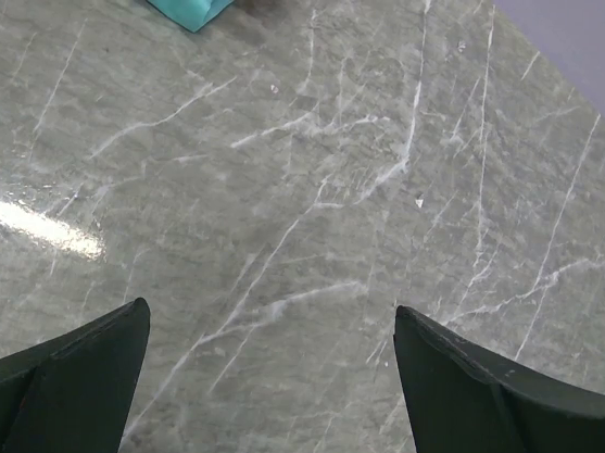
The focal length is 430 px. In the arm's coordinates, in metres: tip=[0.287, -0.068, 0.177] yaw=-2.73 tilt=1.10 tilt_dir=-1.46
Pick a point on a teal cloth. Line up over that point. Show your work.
Teal cloth: at (188, 16)
Where the gripper would land: (159, 316)
Offset right in the image ≈ 0.004 m
Offset up in the image ≈ 0.213 m
Image right, in the arm's axes = (cos(yaw), sin(yaw)) = (cos(-2.73), sin(-2.73)) = (-0.916, -0.400)
Image up, in the arm's axes = (-sin(yaw), cos(yaw)) = (0.400, -0.916)
Move = offset right × image right + offset up × image up = 0.004 × (-0.916, -0.400) + 0.213 × (0.400, -0.916) = (0.082, -0.197) m
New position = tip + move = (0.287, -0.068) + (0.082, -0.197) = (0.369, -0.265) m
Distance to move = √(0.082² + (-0.197)²) = 0.213 m
Lined up before moving (within 0.02 m)? 0.213 ≥ 0.02, so no
